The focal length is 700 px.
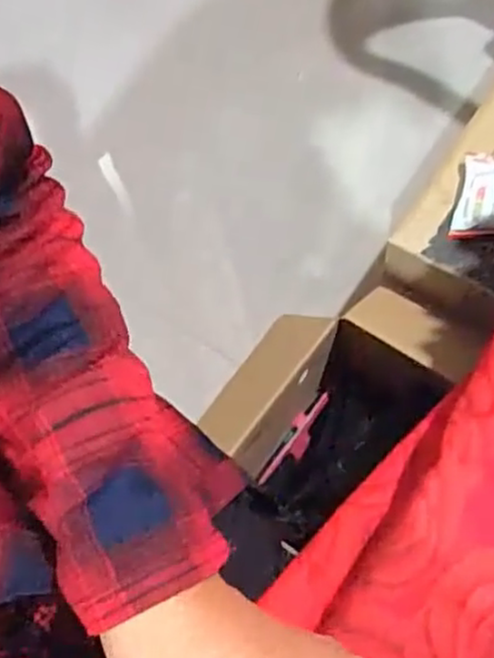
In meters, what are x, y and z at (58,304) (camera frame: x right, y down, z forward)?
(-0.070, -0.009, 0.262)

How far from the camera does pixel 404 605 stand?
32.2 cm

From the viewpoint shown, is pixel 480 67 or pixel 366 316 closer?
pixel 366 316

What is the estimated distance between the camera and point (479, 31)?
1.228m

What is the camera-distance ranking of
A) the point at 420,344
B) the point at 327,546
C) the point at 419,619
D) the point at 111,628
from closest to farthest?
the point at 111,628 → the point at 419,619 → the point at 327,546 → the point at 420,344

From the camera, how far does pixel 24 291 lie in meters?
0.261

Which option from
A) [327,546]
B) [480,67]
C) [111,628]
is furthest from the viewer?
[480,67]

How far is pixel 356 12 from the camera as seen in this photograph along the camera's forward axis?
1438mm

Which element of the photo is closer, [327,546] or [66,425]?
[66,425]

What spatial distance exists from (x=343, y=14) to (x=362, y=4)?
0.042 metres

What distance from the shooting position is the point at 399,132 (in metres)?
1.236

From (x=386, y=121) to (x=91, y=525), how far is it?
1.141 meters

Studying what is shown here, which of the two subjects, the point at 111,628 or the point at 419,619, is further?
the point at 419,619

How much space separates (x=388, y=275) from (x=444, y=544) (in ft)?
1.703

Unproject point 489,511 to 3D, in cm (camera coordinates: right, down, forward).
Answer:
(12.0, 9.0, 33.9)

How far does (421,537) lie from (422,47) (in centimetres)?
108.8

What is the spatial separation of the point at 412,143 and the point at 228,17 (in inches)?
19.98

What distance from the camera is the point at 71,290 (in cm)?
26.9

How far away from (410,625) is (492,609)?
0.039 meters

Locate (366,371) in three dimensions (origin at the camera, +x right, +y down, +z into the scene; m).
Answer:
(0.132, 0.048, 0.767)

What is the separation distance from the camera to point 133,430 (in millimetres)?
249

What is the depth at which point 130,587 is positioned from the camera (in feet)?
0.721

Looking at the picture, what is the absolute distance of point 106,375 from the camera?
25.6 cm
